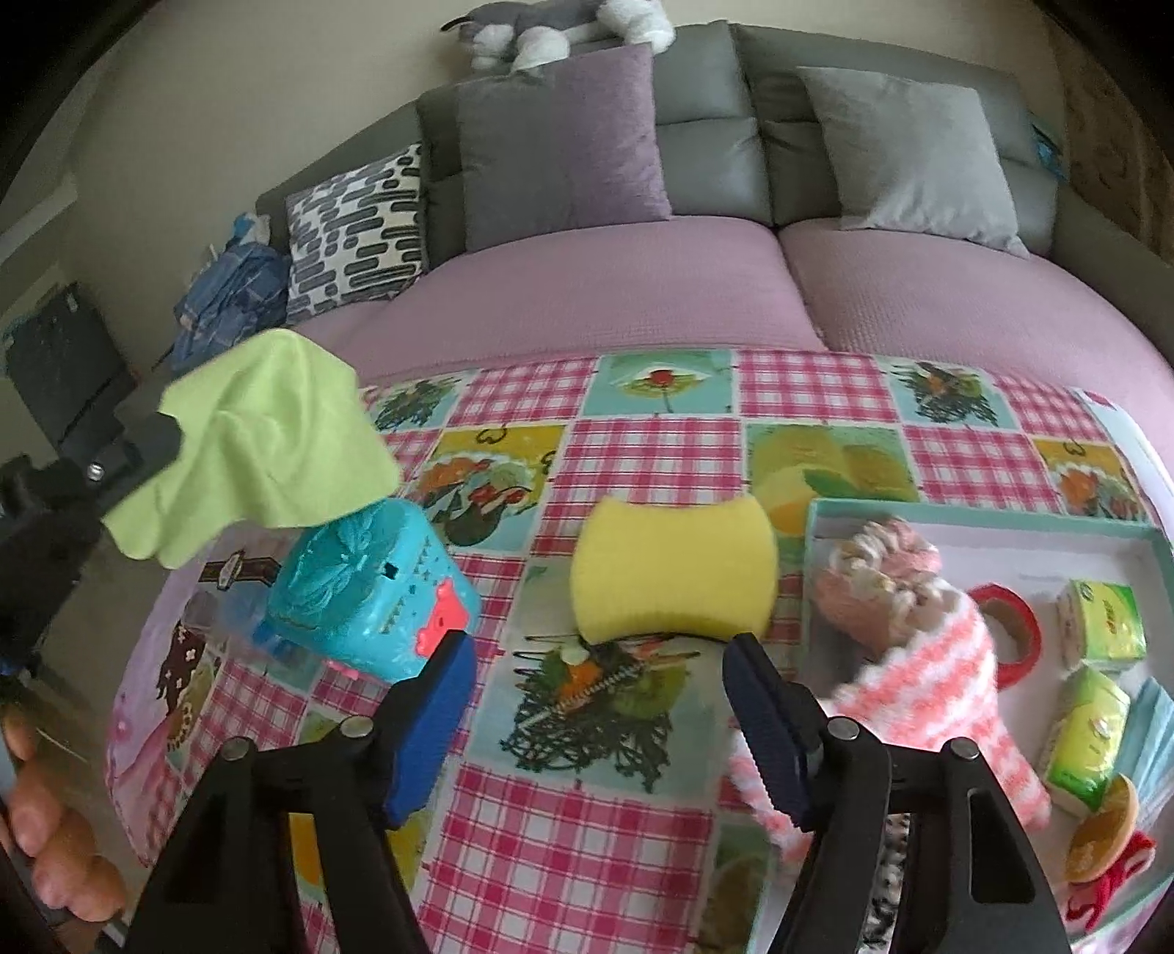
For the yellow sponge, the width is 64 mm.
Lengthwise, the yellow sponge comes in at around 99 mm.
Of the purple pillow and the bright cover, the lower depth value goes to the bright cover.
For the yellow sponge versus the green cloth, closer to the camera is the green cloth.
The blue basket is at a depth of 166 mm.
